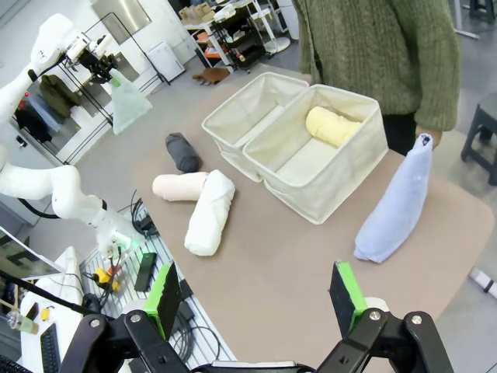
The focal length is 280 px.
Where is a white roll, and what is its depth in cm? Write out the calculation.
Location: (207, 221)
Edges: (198, 255), (221, 173)
Span in the image = √((221 - 198)² + (255 - 173)²) = 85 px
Actual span ≈ 22.1 cm
Distance from the camera = focal length · actual span / span in the image = 280 · 22.1 / 85 = 72.8 cm
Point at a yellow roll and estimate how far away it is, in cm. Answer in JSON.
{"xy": [327, 126], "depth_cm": 67.9}
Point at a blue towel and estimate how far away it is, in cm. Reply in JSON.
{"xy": [390, 223], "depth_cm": 46.8}
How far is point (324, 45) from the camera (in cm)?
66.1
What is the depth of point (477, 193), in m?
1.275
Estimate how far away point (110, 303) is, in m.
0.942
